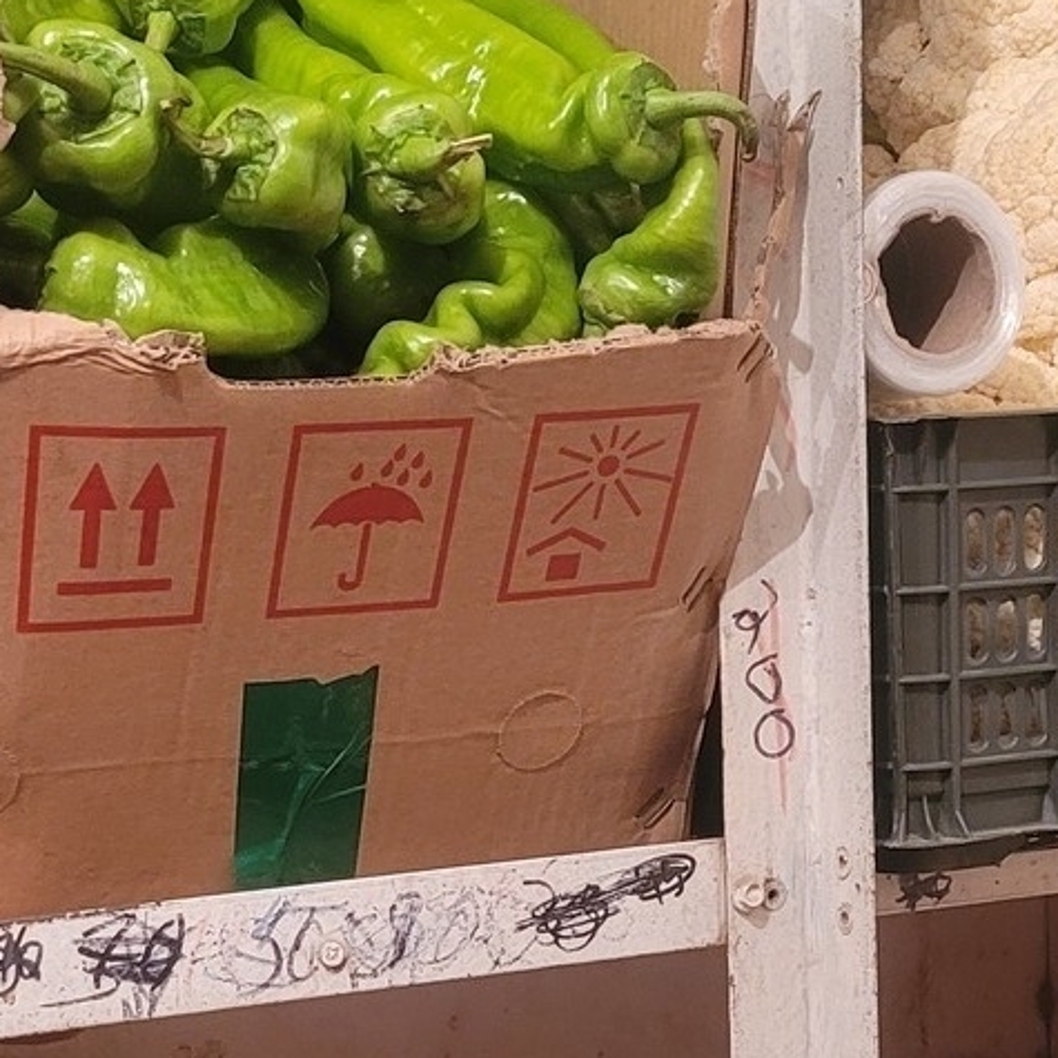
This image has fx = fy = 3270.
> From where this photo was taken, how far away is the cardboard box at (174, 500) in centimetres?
I'd estimate 88.6 centimetres.
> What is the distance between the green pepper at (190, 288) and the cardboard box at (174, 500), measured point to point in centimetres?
~7.6 centimetres
